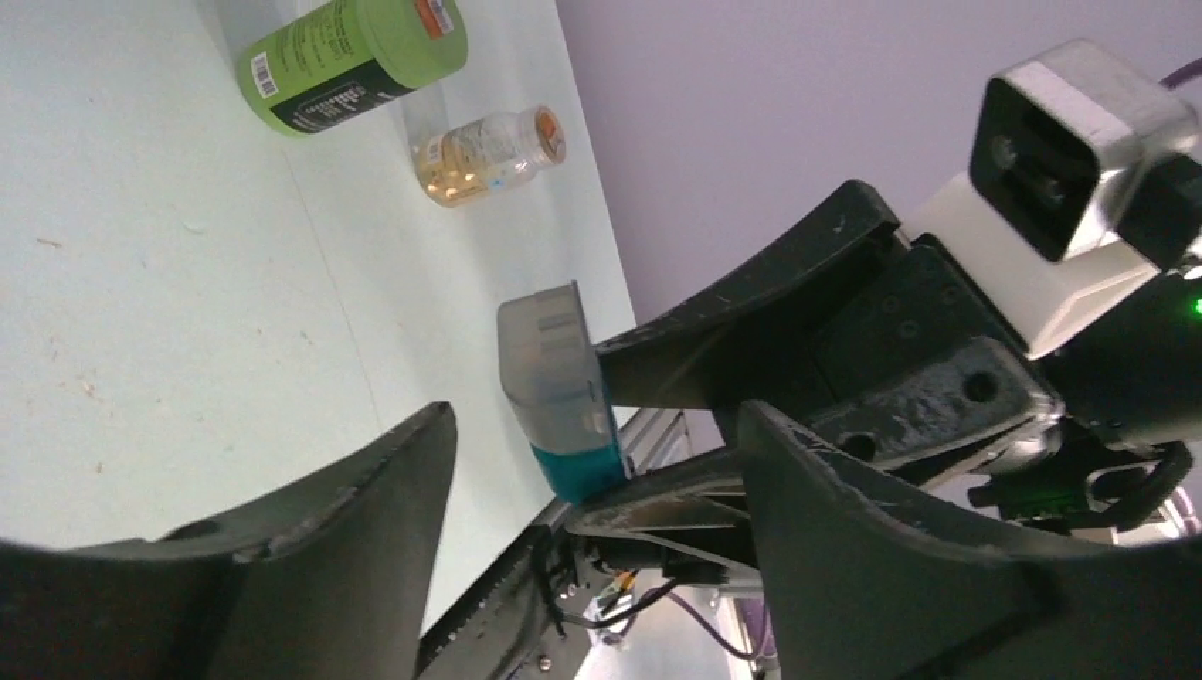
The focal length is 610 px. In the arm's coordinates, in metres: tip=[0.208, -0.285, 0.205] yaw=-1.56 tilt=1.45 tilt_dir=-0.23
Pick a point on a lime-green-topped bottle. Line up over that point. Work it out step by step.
Lime-green-topped bottle: pixel (364, 50)
Where the gripper would land: (585, 420)
Gap right in the picture: about -0.003 m
Gap up in the picture: about 0.188 m
Picture right, in the arm's axes = (cos(yaw), sin(yaw)) = (cos(-1.56), sin(-1.56)) = (0.011, -1.000)
Picture up, in the arm's axes = (-sin(yaw), cos(yaw)) = (1.000, 0.011)
Move = gap right * picture right + gap up * picture up = -0.003 * (0.011, -1.000) + 0.188 * (1.000, 0.011) = (0.188, 0.005) m
New position = tip + move = (0.208, -0.285) + (0.188, 0.005) = (0.396, -0.280) m
Distance to move = sqrt(0.188^2 + 0.005^2) = 0.188 m
Lined up before moving (within 0.02 m)? 0.188 >= 0.02, so no
